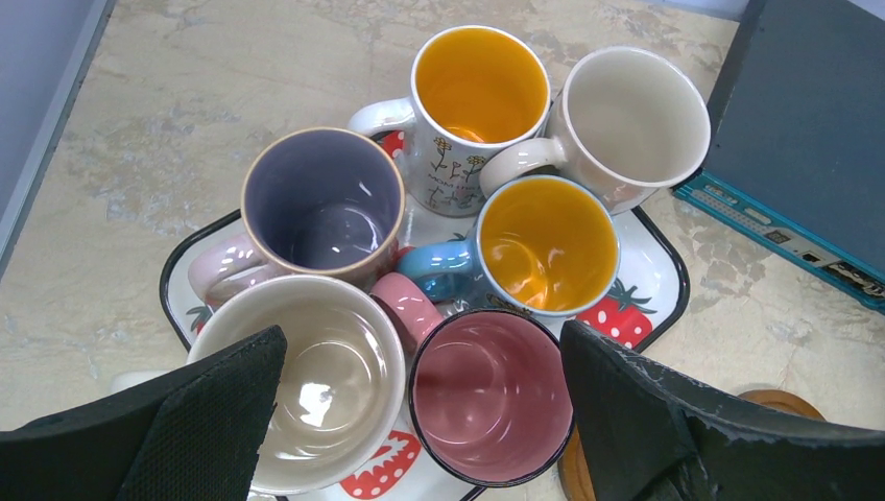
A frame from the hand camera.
Looking down the gripper's axis, the fingertips are behind the purple-lined cup at (324, 192) by six inches.
Relative to my fingers, the white strawberry-print tray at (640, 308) is on my right.
The forward distance from the fingertips along the tool axis to the pink cup at (489, 404) is two inches.
Horizontally, the pink cup at (489, 404) is offset from the gripper to the right.
